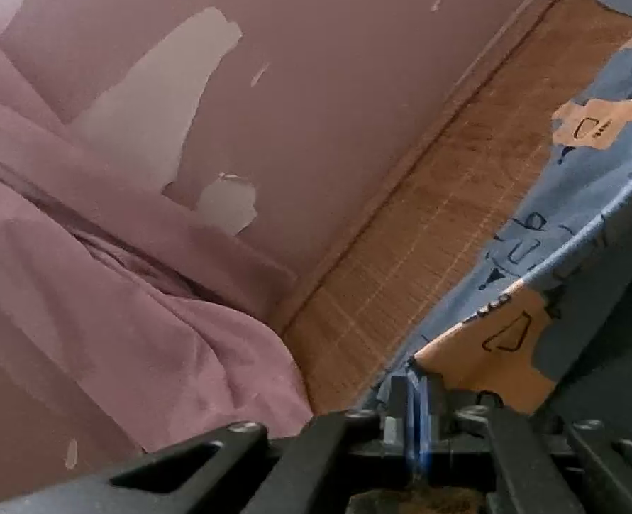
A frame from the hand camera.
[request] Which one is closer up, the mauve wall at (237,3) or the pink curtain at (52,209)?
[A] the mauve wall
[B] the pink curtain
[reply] [B] the pink curtain
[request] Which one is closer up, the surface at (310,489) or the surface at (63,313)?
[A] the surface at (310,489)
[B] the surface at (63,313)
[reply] [A] the surface at (310,489)
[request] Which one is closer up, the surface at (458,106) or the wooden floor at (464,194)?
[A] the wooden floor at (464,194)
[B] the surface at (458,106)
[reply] [A] the wooden floor at (464,194)
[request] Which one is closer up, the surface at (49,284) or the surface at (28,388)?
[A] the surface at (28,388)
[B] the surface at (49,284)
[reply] [B] the surface at (49,284)
